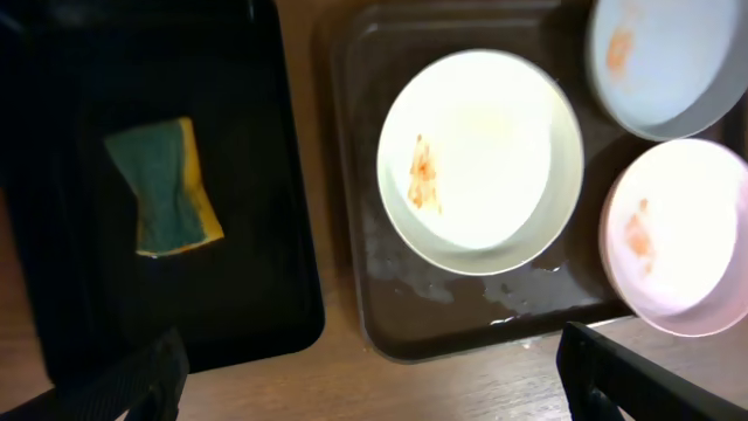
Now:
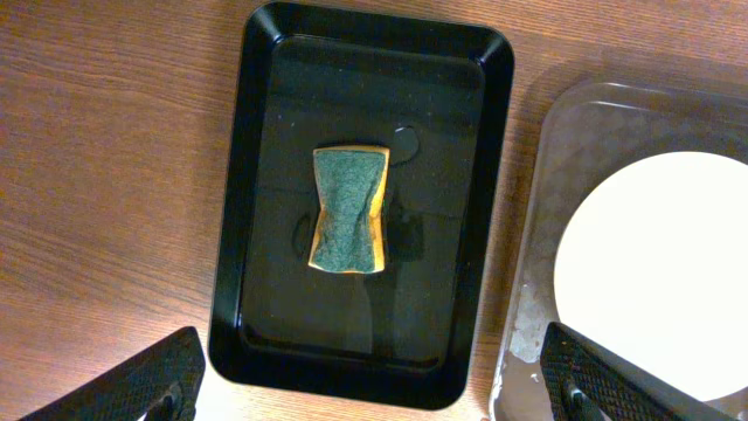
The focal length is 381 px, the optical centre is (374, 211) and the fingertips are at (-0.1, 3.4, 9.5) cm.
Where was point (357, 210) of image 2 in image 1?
[170, 185]
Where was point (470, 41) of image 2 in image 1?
out of view
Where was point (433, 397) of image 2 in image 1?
[306, 337]
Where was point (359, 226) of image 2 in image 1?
[177, 200]
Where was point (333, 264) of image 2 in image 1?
[163, 246]
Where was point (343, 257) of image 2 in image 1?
[170, 237]
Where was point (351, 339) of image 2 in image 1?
[219, 313]
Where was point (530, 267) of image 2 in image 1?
[363, 194]
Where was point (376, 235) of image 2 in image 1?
[202, 205]
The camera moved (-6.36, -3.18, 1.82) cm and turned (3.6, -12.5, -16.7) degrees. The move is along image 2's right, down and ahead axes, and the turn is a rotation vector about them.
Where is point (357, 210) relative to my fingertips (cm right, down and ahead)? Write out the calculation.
In image 1: (170, 185)
Lens distortion: small
Corrected for the turn = (170, 185) rotated by (-3.6, 12.5, 16.7) degrees = (278, 169)
Parallax in x = 278 - 357 = -79 px
Pixels from centre = 278 - 374 = -96 px
Depth = (focal length * move right - pixels from centre * move ahead) / parallax = (381 * (-6.36) - (-96) * 1.82) / (-79) = (-2423.16 - (-174.72)) / (-79) = -2248.44 / (-79) = 28.5 cm
Right of the camera = (x - centre x) * depth / focal length = (357 - 374) * 28.5 / 381 = -1.3 cm
Down from the camera = (y - centre y) * depth / focal length = (210 - 211) * 28.5 / 381 = -0.1 cm
Offset = (right, down, depth) - fingertips = (-1.3, -0.1, 28.5) - (-0.1, 3.4, 9.5) = (-1.2, -3.5, 19.0) cm
Would the fingertips close on that exact spot? no
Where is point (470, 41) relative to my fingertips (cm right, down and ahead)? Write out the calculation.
In image 1: out of view, so can't triangulate
Estimated depth ~ 27.7 cm
Right of the camera = (x - centre x) * depth / focal length = (470 - 374) * 27.7 / 381 = 7.0 cm
Down from the camera = (y - centre y) * depth / focal length = (41 - 211) * 27.7 / 381 = -12.4 cm
Offset = (right, down, depth) - fingertips = (7.0, -12.4, 27.7) - (-0.1, 3.4, 9.5) = (7.1, -15.8, 18.2) cm
Would the fingertips close on that exact spot? no
